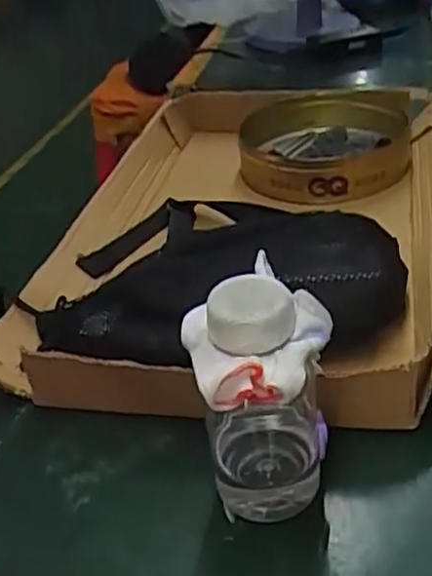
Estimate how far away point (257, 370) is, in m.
0.346
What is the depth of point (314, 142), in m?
0.775
